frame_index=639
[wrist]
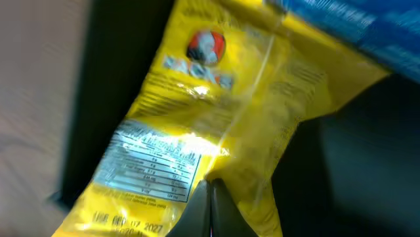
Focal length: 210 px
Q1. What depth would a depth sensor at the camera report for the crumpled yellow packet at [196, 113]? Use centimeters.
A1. roughly 9.7 centimeters

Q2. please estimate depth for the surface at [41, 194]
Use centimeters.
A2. roughly 23.6 centimeters

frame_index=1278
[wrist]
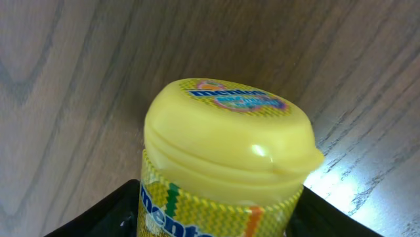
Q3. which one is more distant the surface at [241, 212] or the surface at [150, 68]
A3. the surface at [150, 68]

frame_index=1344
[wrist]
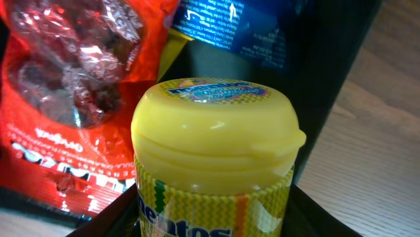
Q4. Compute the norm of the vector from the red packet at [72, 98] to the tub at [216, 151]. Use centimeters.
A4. roughly 9.4 centimeters

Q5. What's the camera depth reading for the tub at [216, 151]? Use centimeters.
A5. roughly 5.8 centimeters

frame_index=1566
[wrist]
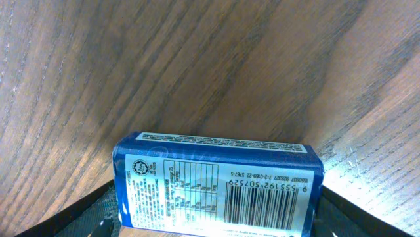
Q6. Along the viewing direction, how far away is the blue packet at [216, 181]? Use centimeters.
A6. roughly 7.6 centimeters

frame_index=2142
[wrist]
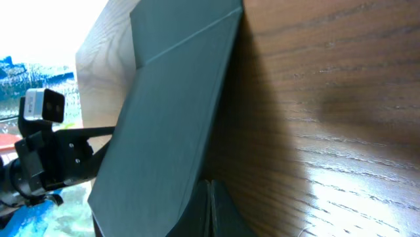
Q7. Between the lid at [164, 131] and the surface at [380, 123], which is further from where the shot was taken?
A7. the lid at [164, 131]

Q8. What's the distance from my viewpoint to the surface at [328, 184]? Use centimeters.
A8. roughly 10.7 centimeters

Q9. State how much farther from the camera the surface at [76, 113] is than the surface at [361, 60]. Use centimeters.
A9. roughly 95.7 centimeters

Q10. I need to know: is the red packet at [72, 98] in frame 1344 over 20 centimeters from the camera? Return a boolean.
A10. false

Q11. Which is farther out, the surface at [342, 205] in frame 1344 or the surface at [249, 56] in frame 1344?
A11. the surface at [342, 205] in frame 1344

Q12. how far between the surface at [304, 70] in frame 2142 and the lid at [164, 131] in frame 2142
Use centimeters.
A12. roughly 10.6 centimeters

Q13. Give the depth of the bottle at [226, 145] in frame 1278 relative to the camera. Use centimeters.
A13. roughly 6.3 centimeters

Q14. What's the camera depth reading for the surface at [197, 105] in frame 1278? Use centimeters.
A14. roughly 6.9 centimeters

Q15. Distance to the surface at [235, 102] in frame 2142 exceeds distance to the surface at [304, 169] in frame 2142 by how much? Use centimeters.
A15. roughly 3.7 centimeters

